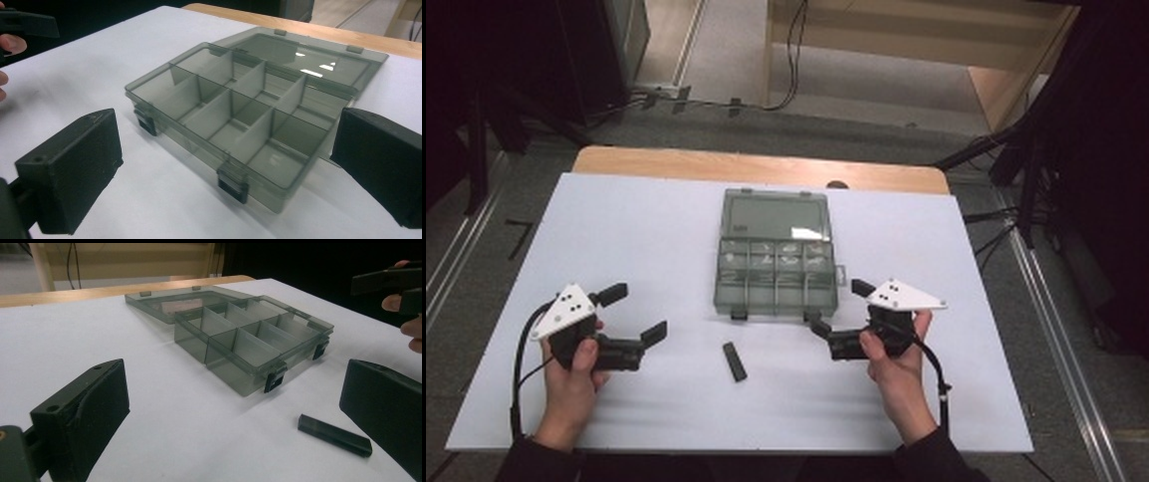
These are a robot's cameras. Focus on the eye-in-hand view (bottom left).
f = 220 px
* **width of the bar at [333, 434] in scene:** 16 millimeters
